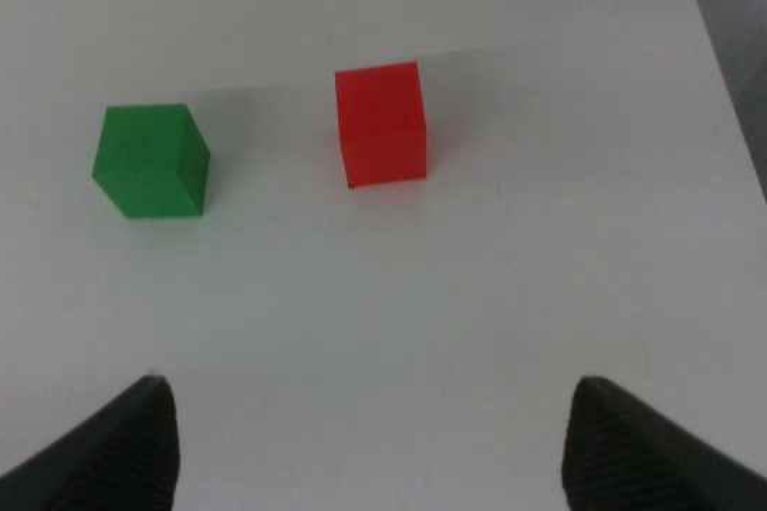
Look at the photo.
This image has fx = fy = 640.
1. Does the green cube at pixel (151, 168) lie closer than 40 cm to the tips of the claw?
Yes.
